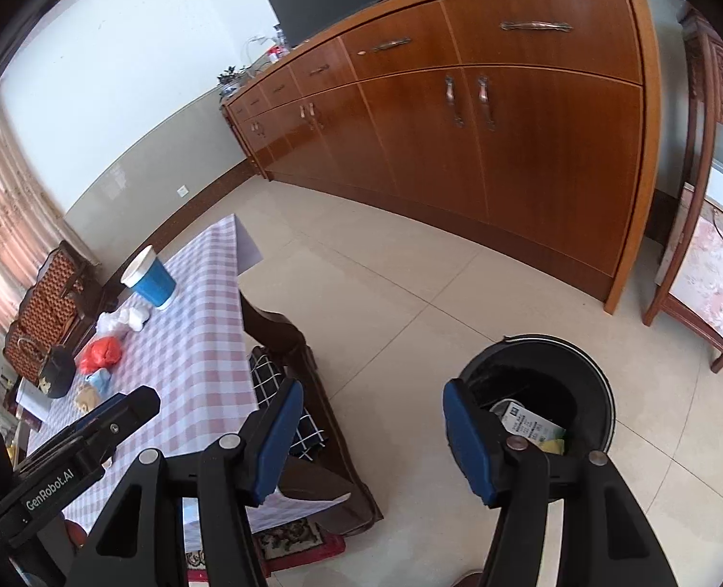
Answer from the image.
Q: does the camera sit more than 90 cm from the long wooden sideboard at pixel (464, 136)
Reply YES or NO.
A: NO
